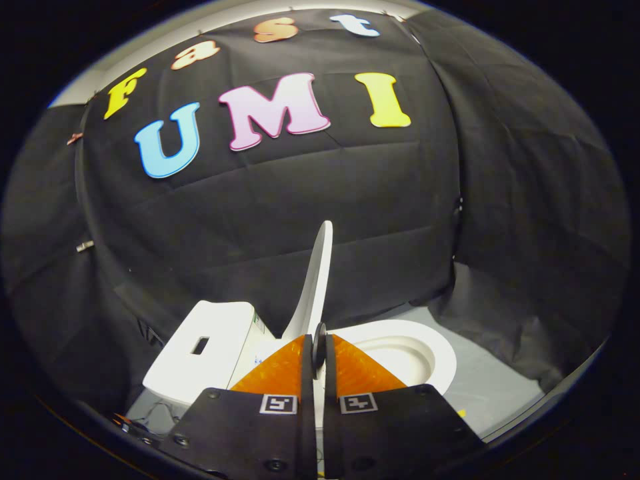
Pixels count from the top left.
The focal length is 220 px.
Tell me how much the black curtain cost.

I can't tell what the curtain cost from the photo.

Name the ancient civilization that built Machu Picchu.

The Inca

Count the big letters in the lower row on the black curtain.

Three letters

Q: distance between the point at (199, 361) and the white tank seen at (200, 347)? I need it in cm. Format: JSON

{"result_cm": 5.7}

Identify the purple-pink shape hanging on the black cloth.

It is a decorative cutout of the letter M.

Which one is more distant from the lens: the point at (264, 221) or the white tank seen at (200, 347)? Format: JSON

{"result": "point at (264, 221)"}

